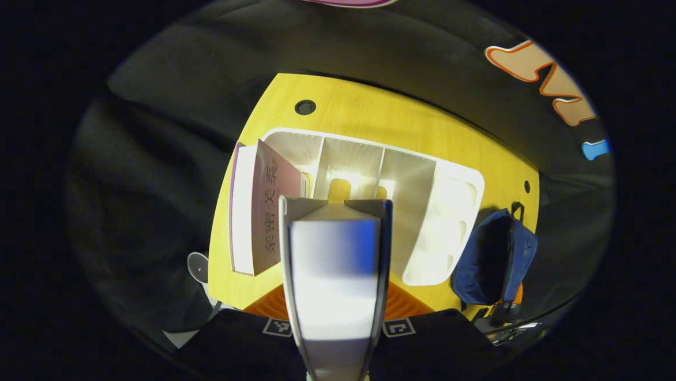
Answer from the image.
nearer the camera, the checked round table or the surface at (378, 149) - Not in the image.
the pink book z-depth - 6.8 inches.
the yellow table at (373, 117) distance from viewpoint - 16.8 inches.
